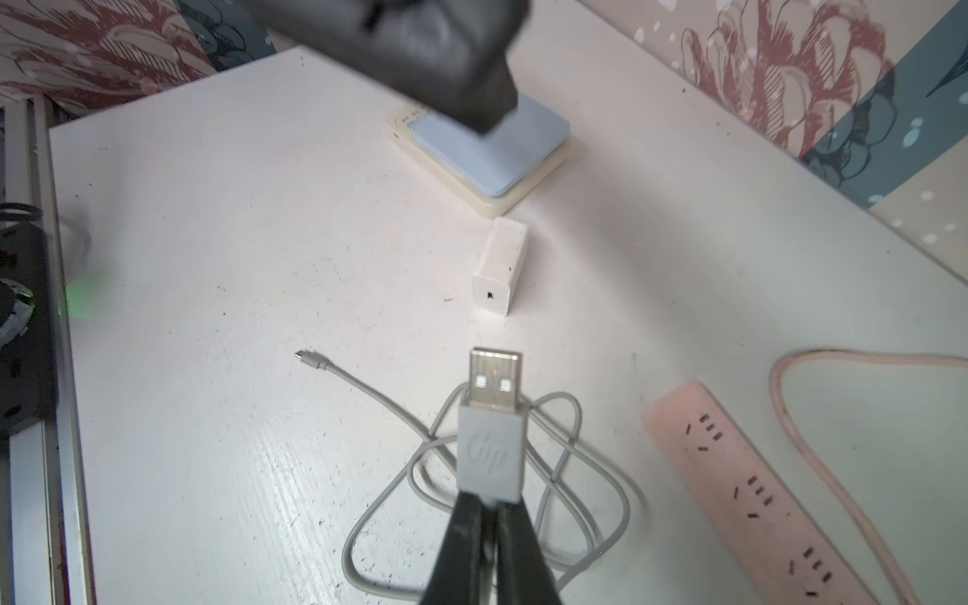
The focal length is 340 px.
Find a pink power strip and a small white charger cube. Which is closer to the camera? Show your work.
Pink power strip: at (794, 565), depth ≈ 20.2 cm
Small white charger cube: at (499, 269), depth ≈ 25.8 cm
Comparison: 20.2 < 25.8
Answer: pink power strip
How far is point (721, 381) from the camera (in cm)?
27.7
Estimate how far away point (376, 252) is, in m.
0.33
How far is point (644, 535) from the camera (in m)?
0.23
